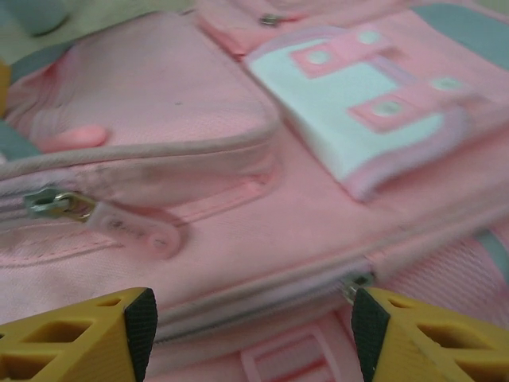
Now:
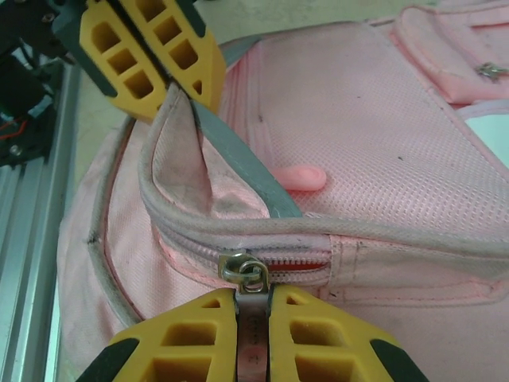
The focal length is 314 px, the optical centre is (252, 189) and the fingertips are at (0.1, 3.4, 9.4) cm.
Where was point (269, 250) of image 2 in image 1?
[10, 197]
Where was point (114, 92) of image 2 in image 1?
out of view
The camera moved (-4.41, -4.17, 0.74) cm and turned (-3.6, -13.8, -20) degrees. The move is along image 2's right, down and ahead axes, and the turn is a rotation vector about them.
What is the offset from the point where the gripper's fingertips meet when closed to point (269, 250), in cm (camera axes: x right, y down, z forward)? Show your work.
Match in image 1: (10, 197)
Lens distortion: small
With the camera's turn undone = (10, 197) rotated by (3.6, 13.8, 20) degrees = (124, 117)
Disparity in x = 124 - 269 = -145 px
Pixels from centre = 124 - 252 = -128 px
Depth = (focal length · move right - pixels from centre · move ahead) / disparity = (314 · (-4.41) - (-128) · 0.74) / (-145) = (-1384.74 - (-94.72)) / (-145) = -1290.02 / (-145) = 8.9 cm
Right of the camera = (x - centre x) · depth / focal length = (269 - 252) · 8.9 / 314 = 0.5 cm
Down from the camera = (y - centre y) · depth / focal length = (250 - 189) · 8.9 / 314 = 1.7 cm
From the fingertips = (right, down, depth) - fingertips = (0.5, 1.7, 8.9) - (0.1, 3.4, 9.4) = (0.4, -1.7, -0.5) cm
Between the fingers? maybe
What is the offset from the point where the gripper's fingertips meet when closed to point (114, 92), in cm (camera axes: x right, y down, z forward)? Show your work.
Match in image 1: out of view, so can't triangulate
Depth ≈ 13.8 cm
Right of the camera = (x - centre x) · depth / focal length = (114 - 252) · 13.8 / 314 = -6.1 cm
Down from the camera = (y - centre y) · depth / focal length = (92 - 189) · 13.8 / 314 = -4.3 cm
From the fingertips = (right, down, depth) - fingertips = (-6.1, -4.3, 13.8) - (0.1, 3.4, 9.4) = (-6.2, -7.7, 4.4) cm
Between the fingers? no
